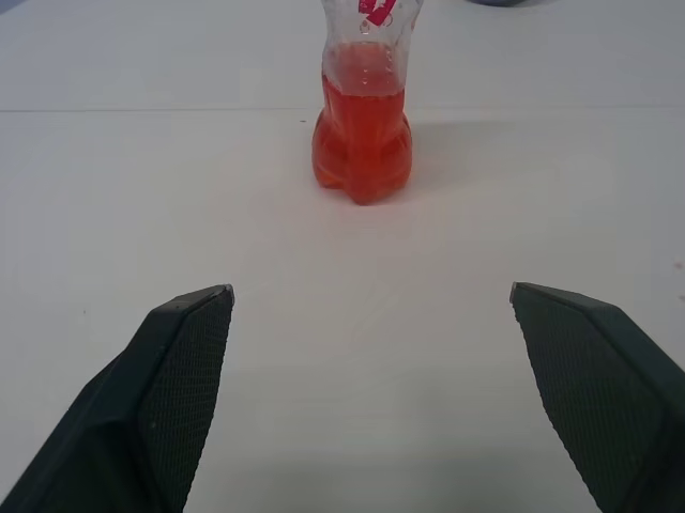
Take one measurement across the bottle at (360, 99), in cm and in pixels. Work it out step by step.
Real size ≈ 4.0 cm
Edge pixels: (324, 97), (403, 102)
Size in the image = √((403 - 324)² + (102 - 97)²) = 79 px
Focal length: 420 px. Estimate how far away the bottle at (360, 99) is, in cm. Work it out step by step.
Distance = focal length · real size / size in the image = 420 · 4.0 / 79 = 21.3 cm
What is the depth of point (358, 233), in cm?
22.6
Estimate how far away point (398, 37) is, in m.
0.19
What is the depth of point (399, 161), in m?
0.23
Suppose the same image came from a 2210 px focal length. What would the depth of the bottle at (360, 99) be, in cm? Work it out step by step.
Distance = focal length · real size / size in the image = 2210 · 4.0 / 79 = 111.9 cm
